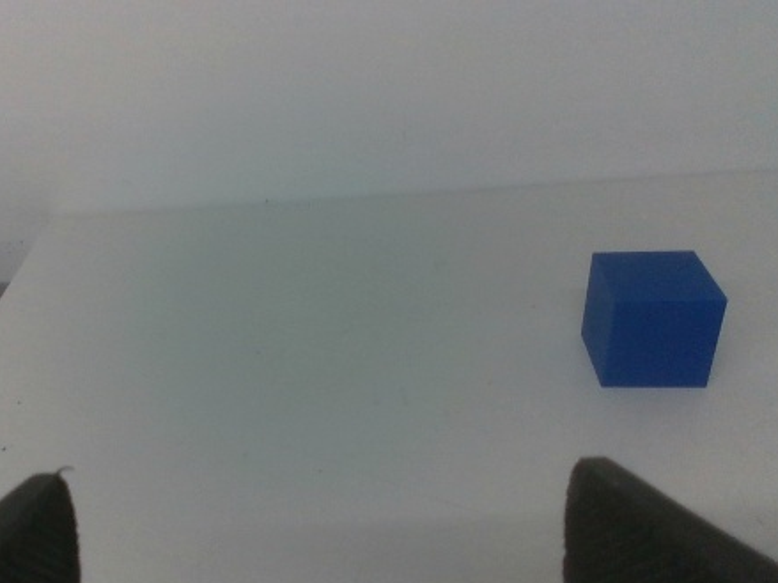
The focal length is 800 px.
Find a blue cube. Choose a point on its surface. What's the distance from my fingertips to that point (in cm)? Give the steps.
Where the fingertips would meet: pixel (328, 515), depth: about 11.9 cm
Blue cube: pixel (654, 295), depth: about 38.5 cm
Ahead = object depth - fingertip depth = 38.5 - 11.9 = 26.6 cm
Right of the fingertips: about 16.4 cm
Down from the fingertips: about -4.2 cm
Total distance = sqrt(ahead^2 + right^2 + down^2) = sqrt(26.6^2 + 16.4^2 + (-4.2)^2) = 31.5 cm
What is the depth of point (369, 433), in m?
0.395
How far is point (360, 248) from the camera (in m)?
0.561
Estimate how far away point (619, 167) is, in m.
0.622
